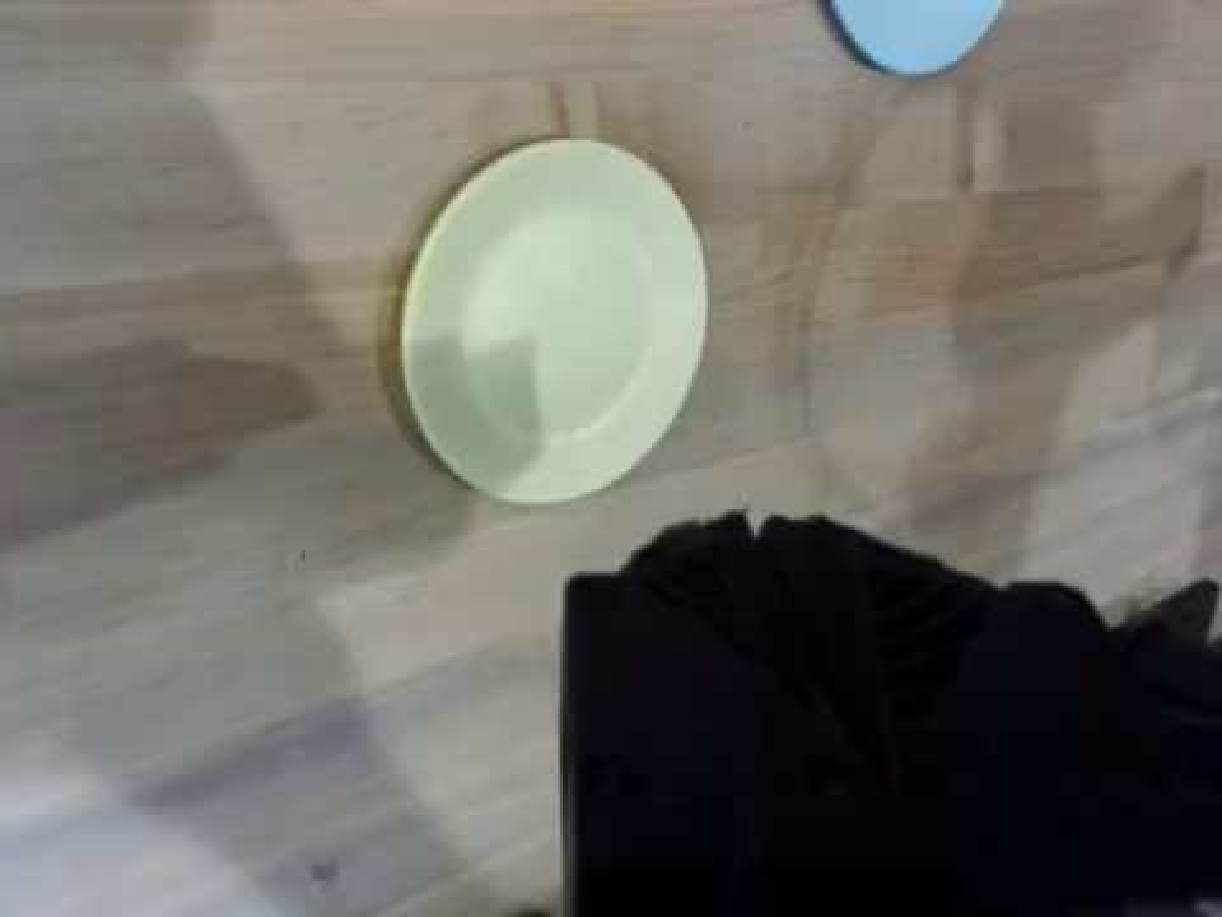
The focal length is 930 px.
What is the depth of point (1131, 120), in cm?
44.9
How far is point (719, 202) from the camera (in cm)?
32.5
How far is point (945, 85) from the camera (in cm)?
37.0
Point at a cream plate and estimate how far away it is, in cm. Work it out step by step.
Pixel: (558, 317)
Edges: (552, 138), (552, 503)
Apparent span = 503 − 138 = 365 px
Physical span ≈ 11.6 cm
Depth = focal length × physical span ÷ apparent span = 930 × 11.6 ÷ 365 = 29.6 cm
